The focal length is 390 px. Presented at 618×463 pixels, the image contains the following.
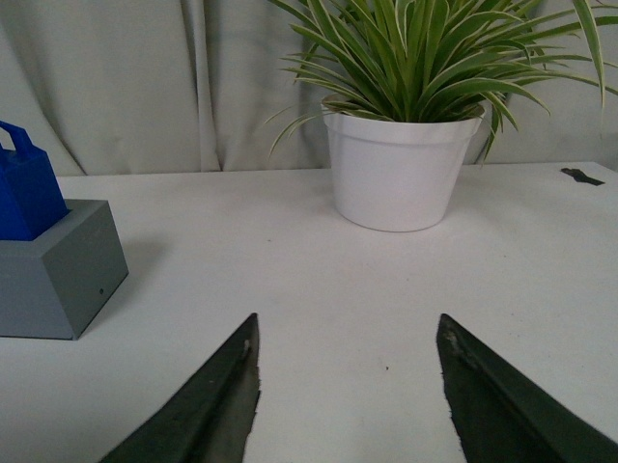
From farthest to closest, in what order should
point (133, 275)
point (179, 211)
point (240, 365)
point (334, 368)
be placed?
point (179, 211) > point (133, 275) > point (334, 368) > point (240, 365)

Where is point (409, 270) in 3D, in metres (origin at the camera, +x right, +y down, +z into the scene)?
(0.102, 0.035, 0.390)

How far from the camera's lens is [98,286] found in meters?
0.330

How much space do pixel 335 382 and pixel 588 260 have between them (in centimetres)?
31.8

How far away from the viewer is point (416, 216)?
44.4 cm

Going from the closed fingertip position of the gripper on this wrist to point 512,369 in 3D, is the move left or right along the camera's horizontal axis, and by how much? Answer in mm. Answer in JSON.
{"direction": "right", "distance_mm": 30}

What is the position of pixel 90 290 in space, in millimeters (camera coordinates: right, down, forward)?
(-182, 46, 318)

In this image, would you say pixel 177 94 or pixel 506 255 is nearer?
pixel 506 255

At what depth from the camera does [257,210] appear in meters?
0.504

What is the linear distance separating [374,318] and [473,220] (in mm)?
236

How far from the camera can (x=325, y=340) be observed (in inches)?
12.02

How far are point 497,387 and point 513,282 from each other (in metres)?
0.338

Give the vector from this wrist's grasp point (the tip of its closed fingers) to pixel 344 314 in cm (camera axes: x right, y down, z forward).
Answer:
(2.2, 4.6, 23.2)

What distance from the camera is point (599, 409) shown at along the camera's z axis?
0.251m

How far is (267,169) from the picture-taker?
0.629 m

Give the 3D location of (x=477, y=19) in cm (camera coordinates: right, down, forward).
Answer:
(13.3, -17.2, 30.2)

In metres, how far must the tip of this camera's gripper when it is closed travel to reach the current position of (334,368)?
0.196

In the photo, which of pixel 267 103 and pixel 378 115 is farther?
pixel 267 103

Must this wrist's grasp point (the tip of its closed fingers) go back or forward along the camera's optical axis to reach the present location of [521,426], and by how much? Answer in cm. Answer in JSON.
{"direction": "back", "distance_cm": 3.0}

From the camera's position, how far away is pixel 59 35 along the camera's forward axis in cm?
48.5

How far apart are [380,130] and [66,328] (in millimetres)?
323

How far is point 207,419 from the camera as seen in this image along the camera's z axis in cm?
7.2

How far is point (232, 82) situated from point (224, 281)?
308mm

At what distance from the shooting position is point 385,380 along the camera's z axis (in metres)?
0.272

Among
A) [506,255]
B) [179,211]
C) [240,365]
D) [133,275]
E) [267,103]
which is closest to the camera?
[240,365]

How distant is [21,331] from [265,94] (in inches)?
16.16
